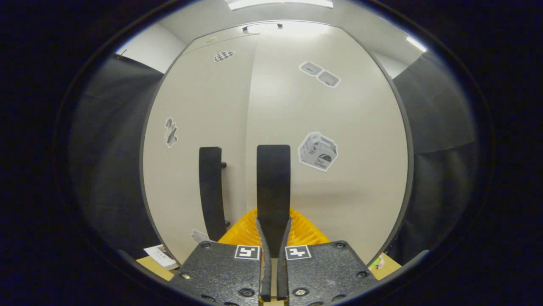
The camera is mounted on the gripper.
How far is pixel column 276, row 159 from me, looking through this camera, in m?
0.124 meters.
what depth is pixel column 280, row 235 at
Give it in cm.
11.9 centimeters.
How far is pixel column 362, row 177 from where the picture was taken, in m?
0.145 meters.
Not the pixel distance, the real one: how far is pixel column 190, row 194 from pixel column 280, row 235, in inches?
6.1 inches.
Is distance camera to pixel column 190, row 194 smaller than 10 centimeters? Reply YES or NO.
NO.
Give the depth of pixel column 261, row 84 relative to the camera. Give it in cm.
16.8 centimeters.
